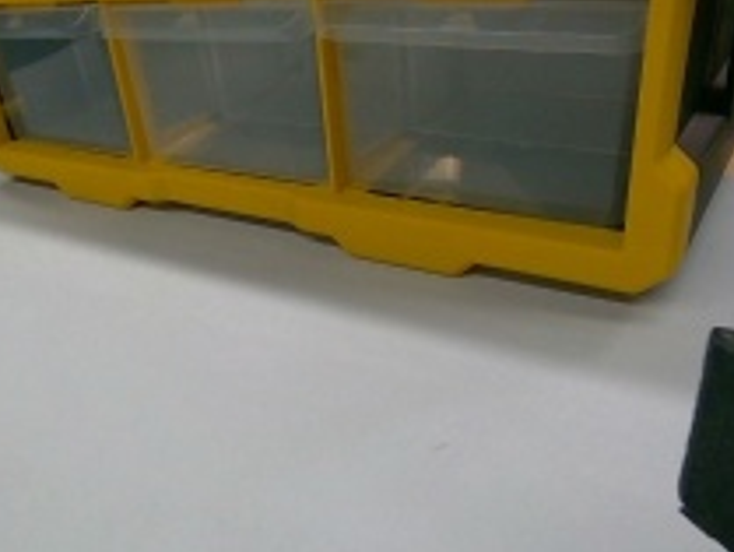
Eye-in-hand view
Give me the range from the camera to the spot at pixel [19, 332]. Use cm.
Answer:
around 30.4 cm
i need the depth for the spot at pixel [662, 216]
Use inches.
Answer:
around 10.4 in
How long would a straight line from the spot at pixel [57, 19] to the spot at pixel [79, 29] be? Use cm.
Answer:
around 1.7 cm
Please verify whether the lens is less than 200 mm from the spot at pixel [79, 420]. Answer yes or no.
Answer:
no
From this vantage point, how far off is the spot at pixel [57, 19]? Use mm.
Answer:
around 364 mm
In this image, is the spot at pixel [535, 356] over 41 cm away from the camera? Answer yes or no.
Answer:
no
